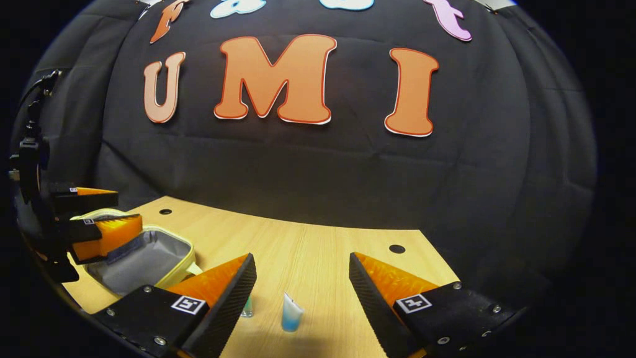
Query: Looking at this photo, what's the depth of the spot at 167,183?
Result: About 66 cm
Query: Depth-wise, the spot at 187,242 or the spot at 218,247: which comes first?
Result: The spot at 187,242
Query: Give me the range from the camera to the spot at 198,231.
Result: About 53 cm
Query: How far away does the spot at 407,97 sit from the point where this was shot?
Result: About 49 cm
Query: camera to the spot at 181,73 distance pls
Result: About 50 cm
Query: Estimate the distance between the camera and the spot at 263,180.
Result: About 61 cm
